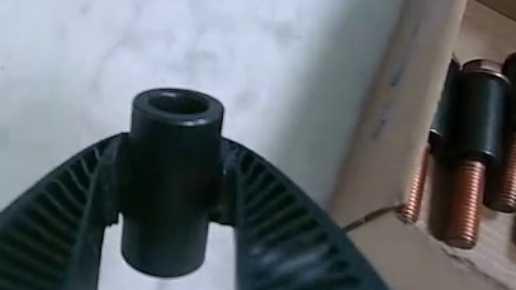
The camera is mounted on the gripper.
The straight-line distance between the cardboard box at (420,75) and the upright black sleeve at (173,177) is 104mm.
Of the cardboard box and the upright black sleeve, the one sitting further away is the cardboard box.
In reality, the upright black sleeve is 20mm wide.
